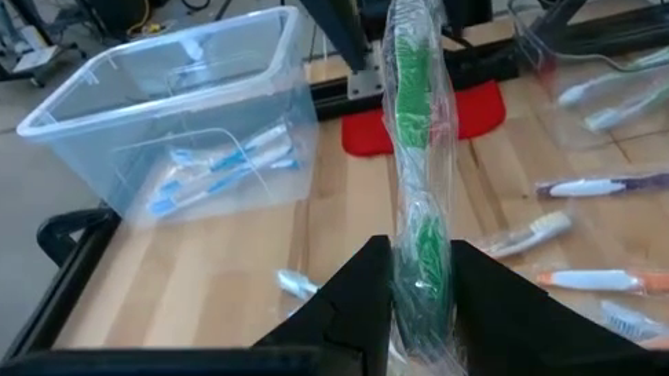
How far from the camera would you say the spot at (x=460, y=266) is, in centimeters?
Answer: 8.9 centimeters
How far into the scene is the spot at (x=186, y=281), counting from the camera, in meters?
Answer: 0.434 meters
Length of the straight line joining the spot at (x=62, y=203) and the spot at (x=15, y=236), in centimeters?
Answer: 23.8 centimeters
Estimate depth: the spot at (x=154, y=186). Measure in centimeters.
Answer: 47.0 centimeters
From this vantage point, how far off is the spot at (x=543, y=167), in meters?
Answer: 0.408 meters
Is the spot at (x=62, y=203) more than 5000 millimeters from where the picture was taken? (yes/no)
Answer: No
